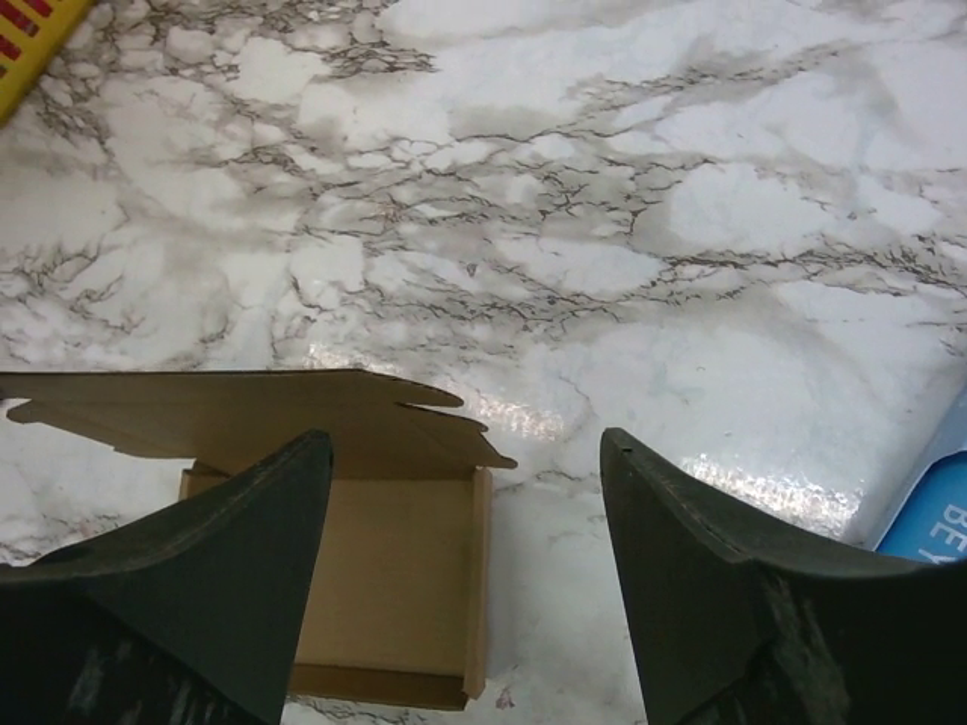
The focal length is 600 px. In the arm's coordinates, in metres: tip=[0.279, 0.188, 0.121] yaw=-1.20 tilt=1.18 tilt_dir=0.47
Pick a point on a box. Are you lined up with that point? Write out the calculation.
Box: pixel (395, 626)
Going straight down, the gripper lands at: (530, 485)
Offset right in the picture ≈ -0.059 m
Offset up in the picture ≈ -0.057 m
Picture right, in the arm's axes = (cos(yaw), sin(yaw)) = (cos(-1.20), sin(-1.20)) = (0.362, -0.932)
Picture up, in the arm's axes = (-sin(yaw), cos(yaw)) = (0.932, 0.362)
Move = offset right · picture right + offset up · picture up = -0.059 · (0.362, -0.932) + (-0.057) · (0.932, 0.362) = (-0.074, 0.034) m
Target = tip + move = (0.279, 0.188) + (-0.074, 0.034) = (0.205, 0.222) m
Length of the move = √((-0.074)² + 0.034²) = 0.081 m
Lined up (within 0.02 m)? 0.081 ≥ 0.02, so no
